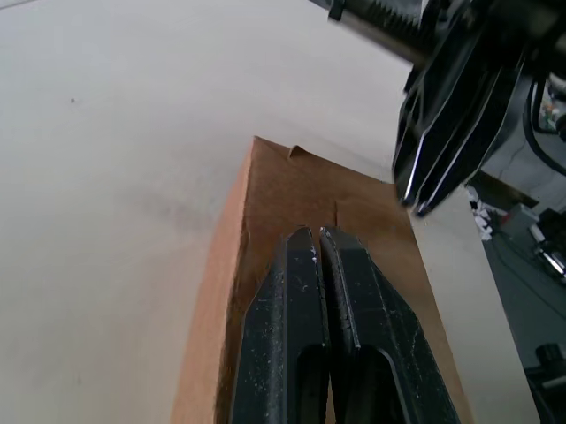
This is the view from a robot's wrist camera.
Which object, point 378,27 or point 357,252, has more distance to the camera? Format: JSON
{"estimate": "point 378,27"}
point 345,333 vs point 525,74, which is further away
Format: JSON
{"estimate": "point 525,74"}
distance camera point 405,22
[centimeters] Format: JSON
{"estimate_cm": 14.1}
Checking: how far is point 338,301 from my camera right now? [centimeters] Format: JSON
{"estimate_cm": 6.5}
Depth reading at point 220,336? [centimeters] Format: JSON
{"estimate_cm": 8.0}
